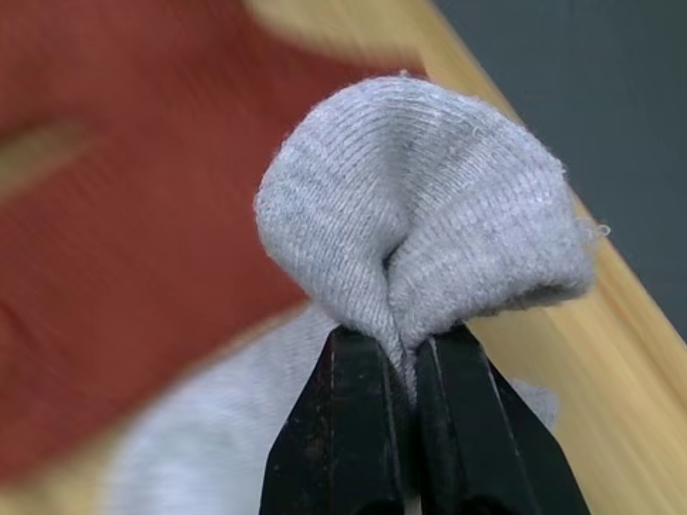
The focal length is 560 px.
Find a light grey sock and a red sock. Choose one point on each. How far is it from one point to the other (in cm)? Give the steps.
Light grey sock: pixel (418, 211), depth ≈ 8.8 cm
Red sock: pixel (124, 268), depth ≈ 15.9 cm
Gap in the image plane ≈ 7.6 cm
Depth gap = 15.9 − 8.8 = 7.1 cm
Straight-line distance = √(gap in the image plane² + depth gap²) = √(7.6² + 7.1²) = 10.4 cm
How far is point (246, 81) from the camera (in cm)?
17.4
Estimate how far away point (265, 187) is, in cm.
8.8
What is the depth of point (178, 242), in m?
0.162
